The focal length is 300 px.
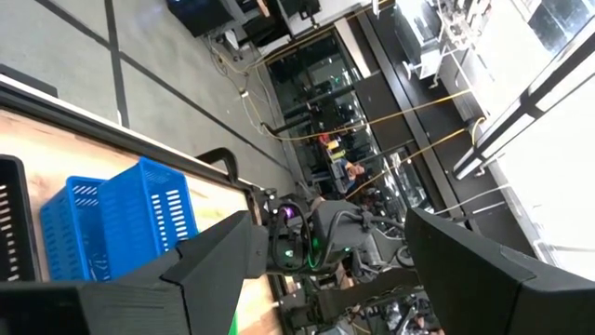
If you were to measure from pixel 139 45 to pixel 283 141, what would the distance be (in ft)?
9.501

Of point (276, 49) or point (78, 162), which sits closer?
point (78, 162)

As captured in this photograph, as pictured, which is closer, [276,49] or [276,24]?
[276,24]

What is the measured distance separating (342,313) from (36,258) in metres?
0.609

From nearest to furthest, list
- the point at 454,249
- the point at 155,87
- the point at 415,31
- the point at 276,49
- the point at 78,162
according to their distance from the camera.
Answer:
the point at 454,249
the point at 78,162
the point at 155,87
the point at 415,31
the point at 276,49

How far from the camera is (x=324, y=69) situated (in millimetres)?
4805

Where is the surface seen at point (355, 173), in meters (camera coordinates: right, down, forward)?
(0.737, 0.042, 4.050)

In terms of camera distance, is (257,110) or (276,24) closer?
(276,24)

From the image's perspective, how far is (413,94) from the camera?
453.0cm

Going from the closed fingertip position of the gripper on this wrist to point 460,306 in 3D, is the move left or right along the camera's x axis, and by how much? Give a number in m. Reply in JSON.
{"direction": "right", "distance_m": 0.030}

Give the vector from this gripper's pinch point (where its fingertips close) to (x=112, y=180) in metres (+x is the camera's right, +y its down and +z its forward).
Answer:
(-0.221, -0.008, 0.225)

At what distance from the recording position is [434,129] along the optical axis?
4.383 m

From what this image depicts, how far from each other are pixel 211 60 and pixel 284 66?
5.922 ft

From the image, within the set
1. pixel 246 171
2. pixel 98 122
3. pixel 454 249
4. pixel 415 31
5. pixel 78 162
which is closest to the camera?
pixel 454 249

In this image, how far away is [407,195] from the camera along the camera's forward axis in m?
4.238

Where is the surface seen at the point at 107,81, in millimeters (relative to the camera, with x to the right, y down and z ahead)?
(-1119, -515, 1727)

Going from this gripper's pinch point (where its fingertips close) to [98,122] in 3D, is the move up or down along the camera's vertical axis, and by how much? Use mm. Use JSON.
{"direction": "up", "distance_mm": 86}

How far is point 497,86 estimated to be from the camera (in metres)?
3.411

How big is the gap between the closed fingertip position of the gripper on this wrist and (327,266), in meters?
0.292

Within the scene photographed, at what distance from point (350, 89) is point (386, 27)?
1244mm

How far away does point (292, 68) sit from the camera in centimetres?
492.2

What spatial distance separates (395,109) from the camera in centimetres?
450.4

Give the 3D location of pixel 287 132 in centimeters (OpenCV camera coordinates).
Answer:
(-20.8, -60.7, 485.1)

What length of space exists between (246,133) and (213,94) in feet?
2.185

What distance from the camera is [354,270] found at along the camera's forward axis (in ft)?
1.327

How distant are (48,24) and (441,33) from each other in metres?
4.155

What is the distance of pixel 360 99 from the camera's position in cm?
456.9
